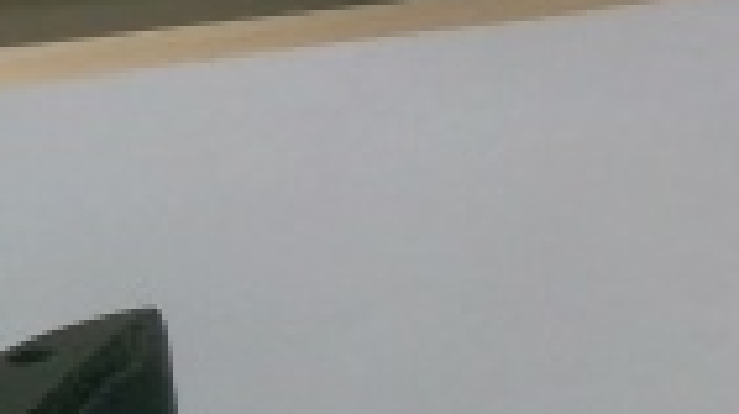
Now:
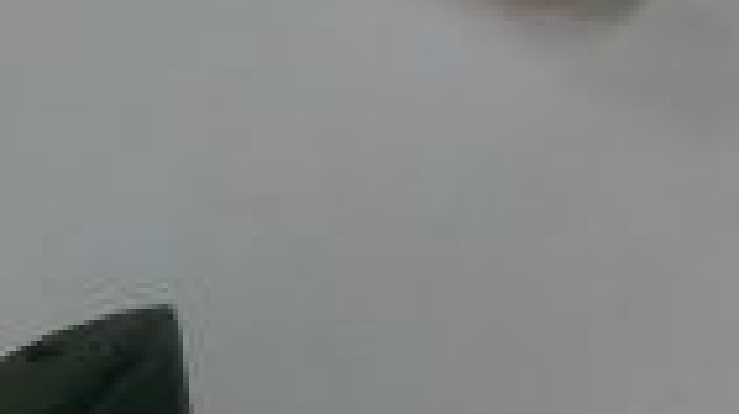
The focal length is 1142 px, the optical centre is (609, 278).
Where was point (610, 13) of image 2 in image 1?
out of view
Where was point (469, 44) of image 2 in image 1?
out of view
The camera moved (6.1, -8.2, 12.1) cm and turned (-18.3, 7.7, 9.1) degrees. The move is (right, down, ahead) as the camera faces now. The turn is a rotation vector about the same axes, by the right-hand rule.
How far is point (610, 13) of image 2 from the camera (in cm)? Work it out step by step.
Same point in image 1: out of view, so can't triangulate
Depth ≈ 23.3 cm
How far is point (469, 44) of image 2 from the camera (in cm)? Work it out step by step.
Same point in image 1: out of view, so can't triangulate
Depth ≈ 22.2 cm
